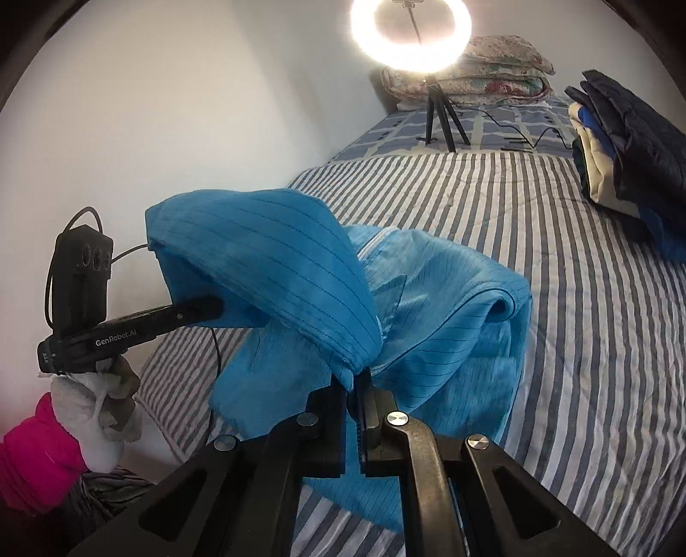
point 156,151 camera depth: 390 mm
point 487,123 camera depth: 605 mm
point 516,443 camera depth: 152 mm
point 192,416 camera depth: 293 mm
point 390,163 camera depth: 544 mm
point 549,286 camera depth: 220 mm
